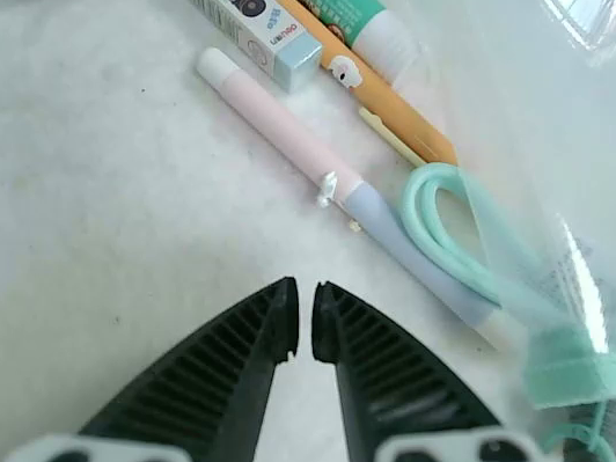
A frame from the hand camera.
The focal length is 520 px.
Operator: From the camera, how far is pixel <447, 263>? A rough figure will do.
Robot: about 6 in
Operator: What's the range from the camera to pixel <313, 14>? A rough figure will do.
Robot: about 8 in
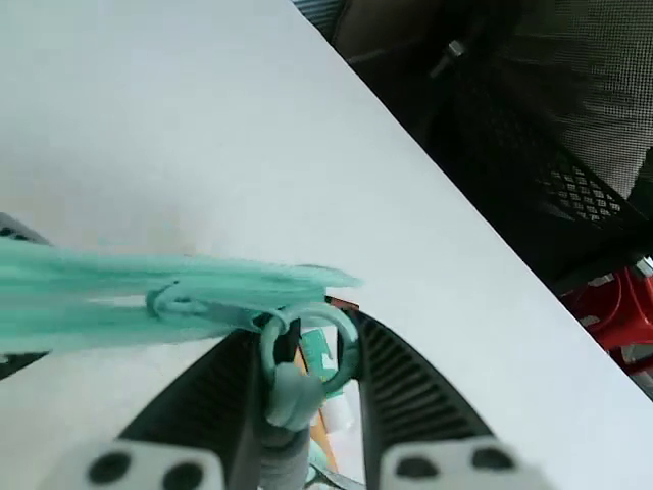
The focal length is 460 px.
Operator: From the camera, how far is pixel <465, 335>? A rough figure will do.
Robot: about 16 in
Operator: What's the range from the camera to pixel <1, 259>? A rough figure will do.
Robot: about 4 in
